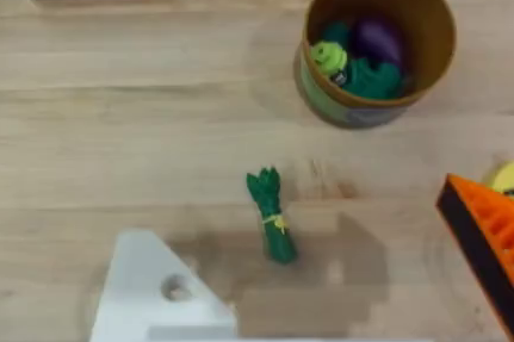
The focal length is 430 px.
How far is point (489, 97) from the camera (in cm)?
48.8
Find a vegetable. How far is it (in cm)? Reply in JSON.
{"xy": [271, 215], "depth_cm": 45.7}
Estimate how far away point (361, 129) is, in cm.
48.1
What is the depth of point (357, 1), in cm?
44.4
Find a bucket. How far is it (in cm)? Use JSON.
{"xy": [373, 44], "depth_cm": 45.8}
